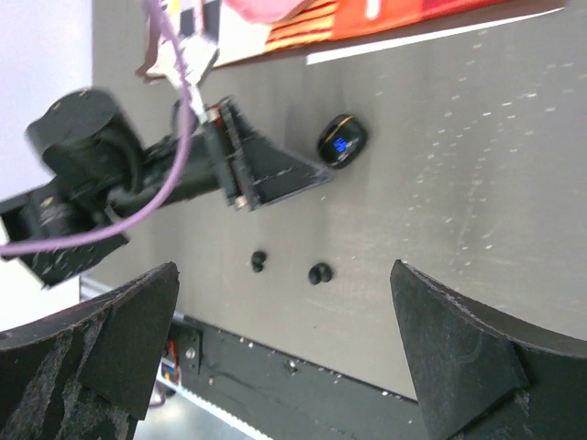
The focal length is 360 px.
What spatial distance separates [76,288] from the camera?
76.8cm

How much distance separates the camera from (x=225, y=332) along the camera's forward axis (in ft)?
1.657

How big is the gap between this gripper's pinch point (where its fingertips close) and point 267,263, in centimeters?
30.6

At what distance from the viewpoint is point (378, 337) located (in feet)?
1.206

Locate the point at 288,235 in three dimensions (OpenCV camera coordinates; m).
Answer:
(-0.006, 0.014, 0.430)

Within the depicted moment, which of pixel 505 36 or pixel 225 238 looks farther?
pixel 225 238

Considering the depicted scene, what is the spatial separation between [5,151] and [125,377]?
2.421 feet

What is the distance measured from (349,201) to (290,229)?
8.5 cm

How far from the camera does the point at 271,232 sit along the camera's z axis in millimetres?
446

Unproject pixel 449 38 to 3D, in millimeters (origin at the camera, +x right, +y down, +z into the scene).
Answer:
(138, -162, 313)

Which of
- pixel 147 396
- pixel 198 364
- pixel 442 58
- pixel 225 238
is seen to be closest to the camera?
pixel 147 396

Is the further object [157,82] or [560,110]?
[157,82]

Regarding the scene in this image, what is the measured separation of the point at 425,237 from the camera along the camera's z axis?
0.335 m

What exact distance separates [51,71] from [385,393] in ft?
2.609

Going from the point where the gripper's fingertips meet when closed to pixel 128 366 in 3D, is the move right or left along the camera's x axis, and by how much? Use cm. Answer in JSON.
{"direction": "left", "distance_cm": 4.4}

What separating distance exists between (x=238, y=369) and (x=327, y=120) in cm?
34.4

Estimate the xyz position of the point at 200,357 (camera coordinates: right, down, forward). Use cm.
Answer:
(-13.7, 19.8, 52.9)

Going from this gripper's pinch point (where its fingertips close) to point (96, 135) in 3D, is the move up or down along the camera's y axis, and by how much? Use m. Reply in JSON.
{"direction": "up", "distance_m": 0.083}

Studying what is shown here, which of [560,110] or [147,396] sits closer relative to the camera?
[147,396]

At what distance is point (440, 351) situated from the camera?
10.1cm

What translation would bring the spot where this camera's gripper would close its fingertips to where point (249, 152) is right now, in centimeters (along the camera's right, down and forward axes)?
(-3.5, -8.3, 17.0)

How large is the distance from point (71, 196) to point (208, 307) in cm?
28.2

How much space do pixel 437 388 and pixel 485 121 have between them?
0.267 m

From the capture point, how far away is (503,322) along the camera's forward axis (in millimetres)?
87

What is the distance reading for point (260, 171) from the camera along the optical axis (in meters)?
0.325

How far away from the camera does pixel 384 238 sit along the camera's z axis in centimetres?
35.9

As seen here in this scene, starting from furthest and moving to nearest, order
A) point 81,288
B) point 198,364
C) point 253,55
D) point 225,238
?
point 81,288, point 198,364, point 225,238, point 253,55
